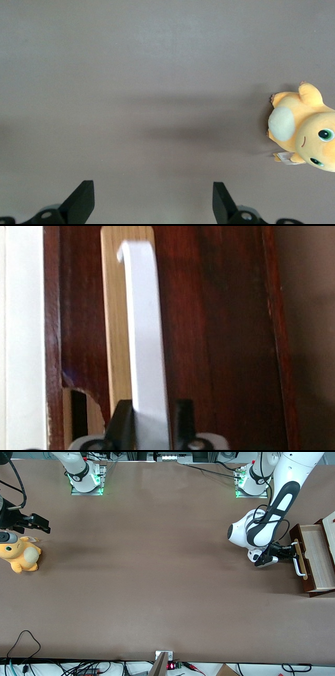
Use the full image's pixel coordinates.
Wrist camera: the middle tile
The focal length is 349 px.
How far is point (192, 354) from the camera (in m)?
0.193
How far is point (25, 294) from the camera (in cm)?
27.5
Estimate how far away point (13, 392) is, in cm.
26.3
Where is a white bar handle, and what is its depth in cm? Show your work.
Position in the image: (146, 366)
Opposite edges: (131, 371), (164, 369)
Apparent span = √((164 - 131)² + (371 - 369)²) = 33 px
Real span ≈ 1.4 cm
Distance from the camera = focal length · real span / apparent span = 349 · 1.4 / 33 = 14.8 cm
